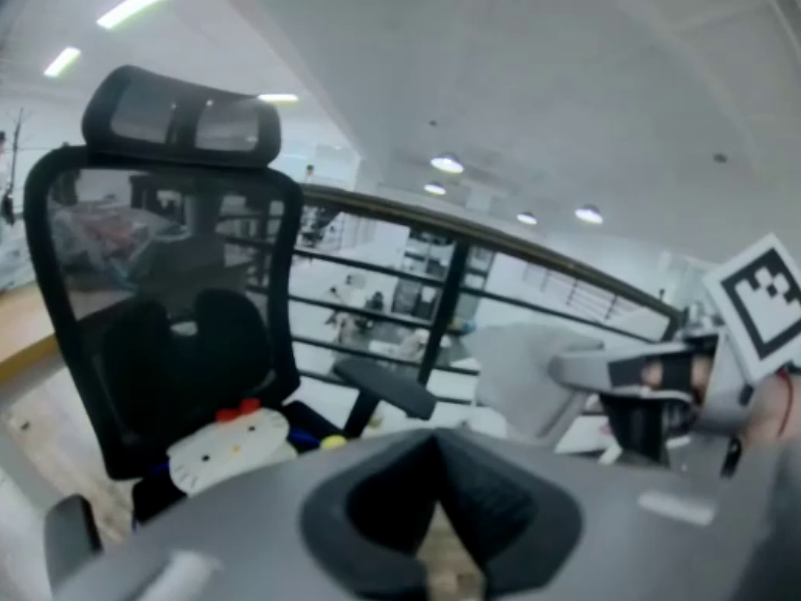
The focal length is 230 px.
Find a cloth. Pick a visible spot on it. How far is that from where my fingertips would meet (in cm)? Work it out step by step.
Where the fingertips would meet: pixel (447, 421), depth ≈ 11.0 cm
Cloth: pixel (513, 354), depth ≈ 20.3 cm
Forward = object depth − fingertip depth = 20.3 − 11.0 = 9.3 cm
Right of the fingertips ≈ 6.5 cm
Down from the fingertips ≈ -1.7 cm
Distance = √(forward² + right² + down²) = √(9.3² + 6.5² + (-1.7)²) = 11.5 cm
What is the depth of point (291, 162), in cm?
371.5
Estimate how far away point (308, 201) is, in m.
0.67
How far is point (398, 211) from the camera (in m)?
0.71
